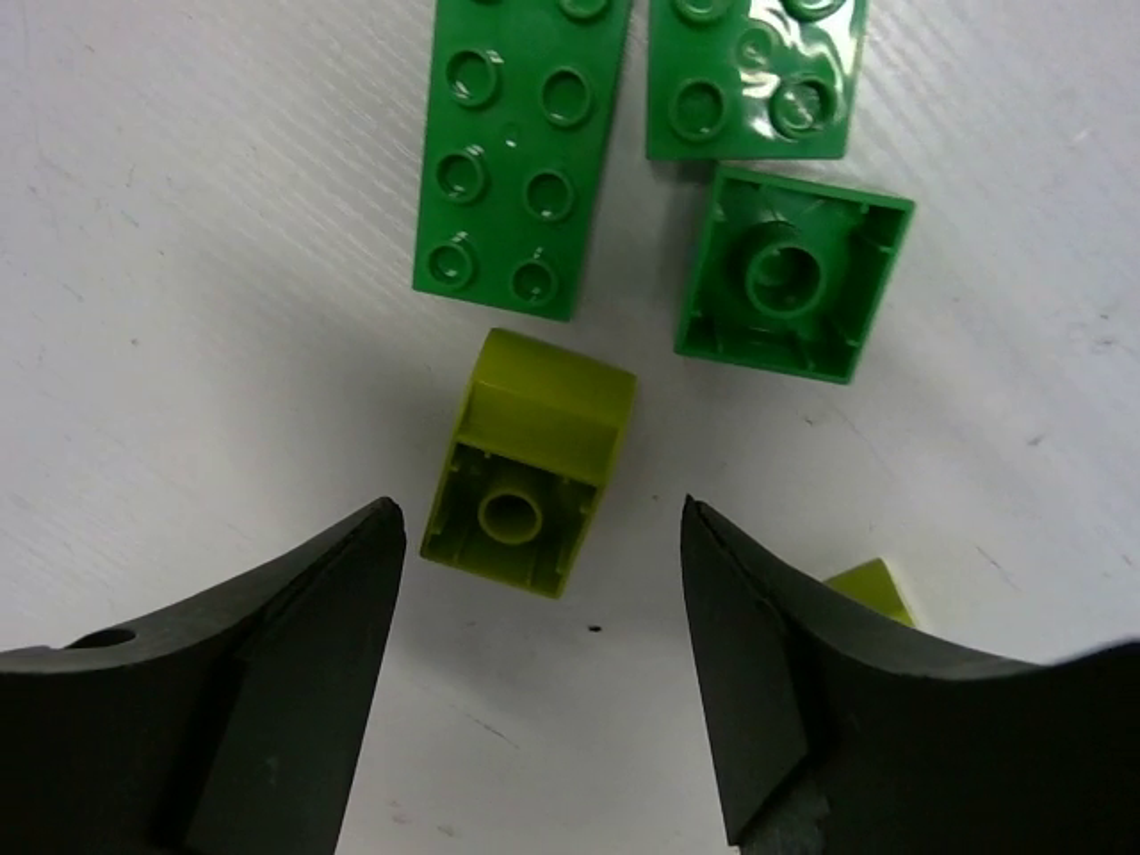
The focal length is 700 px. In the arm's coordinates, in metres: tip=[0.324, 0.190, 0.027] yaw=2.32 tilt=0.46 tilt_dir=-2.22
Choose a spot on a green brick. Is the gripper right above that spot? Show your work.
Green brick: pixel (524, 72)
Where the gripper would land: (541, 515)
Gap right in the image ≈ -0.002 m
Gap up in the image ≈ 0.085 m
Image right, in the arm's axes = (cos(yaw), sin(yaw)) = (cos(2.32), sin(2.32)) = (-0.681, 0.732)
Image up, in the arm's axes = (-sin(yaw), cos(yaw)) = (-0.732, -0.681)
Move = gap right * image right + gap up * image up = -0.002 * (-0.681, 0.732) + 0.085 * (-0.732, -0.681) = (-0.061, -0.059) m
Goal = tip + move = (0.324, 0.190) + (-0.061, -0.059) = (0.263, 0.131) m
Distance to move = sqrt((-0.061)^2 + (-0.059)^2) = 0.085 m
Lined up (within 0.02 m)? 0.085 >= 0.02, so no
